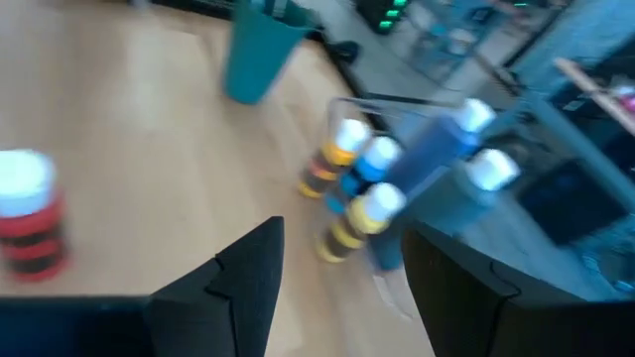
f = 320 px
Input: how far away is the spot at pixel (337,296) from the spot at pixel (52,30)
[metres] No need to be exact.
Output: 0.4 m
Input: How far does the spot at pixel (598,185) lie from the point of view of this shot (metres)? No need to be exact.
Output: 2.1 m
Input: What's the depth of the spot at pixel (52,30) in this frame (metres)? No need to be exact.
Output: 0.3 m
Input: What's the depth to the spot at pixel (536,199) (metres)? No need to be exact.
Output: 2.4 m
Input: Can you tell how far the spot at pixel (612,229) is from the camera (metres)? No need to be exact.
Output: 2.2 m
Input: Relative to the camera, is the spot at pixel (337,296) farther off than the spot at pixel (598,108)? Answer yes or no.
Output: No
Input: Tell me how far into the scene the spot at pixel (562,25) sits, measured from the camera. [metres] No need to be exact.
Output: 3.4 m
